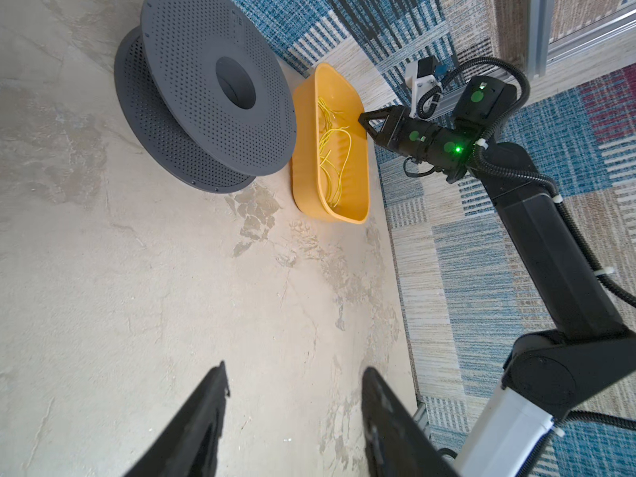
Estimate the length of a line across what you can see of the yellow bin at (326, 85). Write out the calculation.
Physical span: about 26.1 cm
Opposite edges: (328, 64), (331, 220)
Apparent span = sqrt((331 - 328)^2 + (220 - 64)^2) = 156 px
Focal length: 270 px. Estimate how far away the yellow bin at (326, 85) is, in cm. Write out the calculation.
Depth = focal length * physical span / apparent span = 270 * 26.1 / 156 = 45.2 cm
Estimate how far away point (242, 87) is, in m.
0.320
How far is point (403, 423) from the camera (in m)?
0.066
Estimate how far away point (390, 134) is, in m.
0.452
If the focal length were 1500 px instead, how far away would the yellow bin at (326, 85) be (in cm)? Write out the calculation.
Depth = focal length * physical span / apparent span = 1500 * 26.1 / 156 = 251.0 cm
